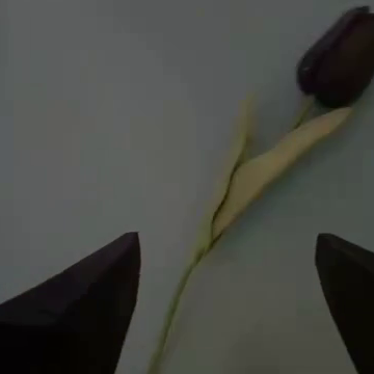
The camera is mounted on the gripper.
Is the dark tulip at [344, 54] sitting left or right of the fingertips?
Right
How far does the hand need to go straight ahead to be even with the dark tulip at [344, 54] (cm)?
About 7.1 centimeters
